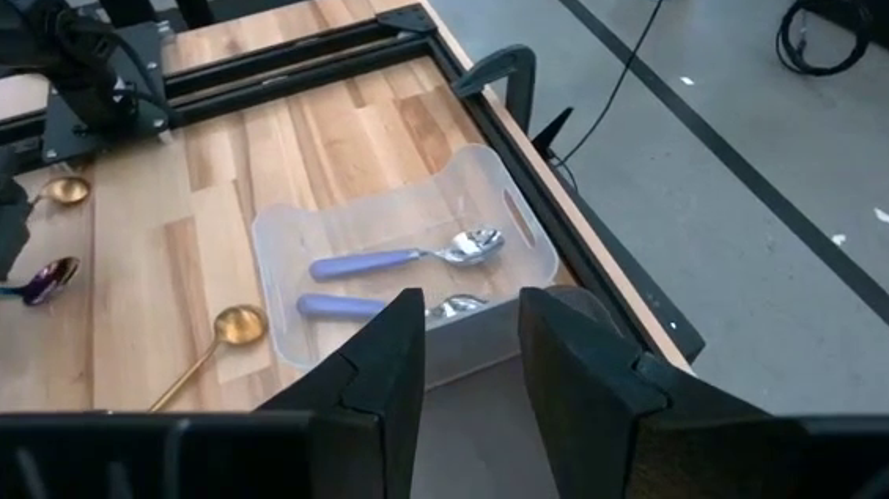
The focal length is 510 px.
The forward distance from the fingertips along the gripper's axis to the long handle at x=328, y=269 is 29.5 cm.
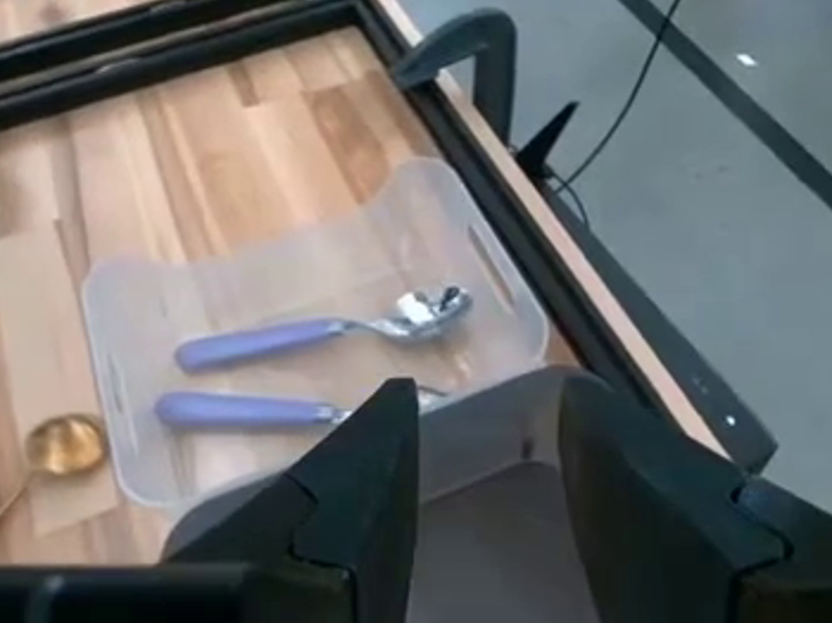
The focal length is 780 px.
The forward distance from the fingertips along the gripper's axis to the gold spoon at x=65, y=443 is 25.0 cm.
